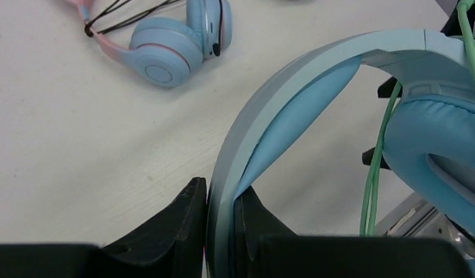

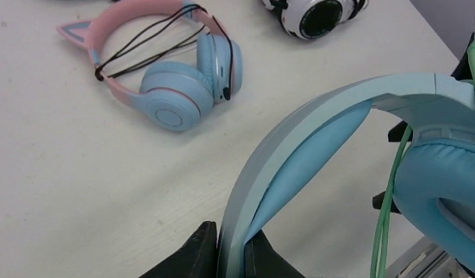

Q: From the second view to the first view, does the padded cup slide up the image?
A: Yes.
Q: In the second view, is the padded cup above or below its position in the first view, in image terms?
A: Below.
